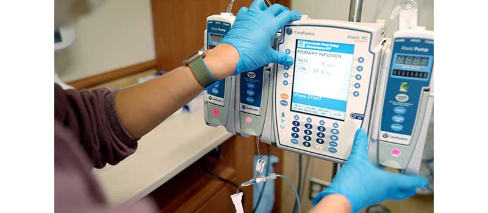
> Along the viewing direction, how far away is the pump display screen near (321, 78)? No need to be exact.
Around 67 cm.
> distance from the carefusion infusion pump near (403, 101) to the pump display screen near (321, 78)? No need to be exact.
Around 13 cm.
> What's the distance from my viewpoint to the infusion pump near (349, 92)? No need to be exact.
Around 66 cm.
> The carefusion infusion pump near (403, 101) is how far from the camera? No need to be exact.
Around 62 cm.
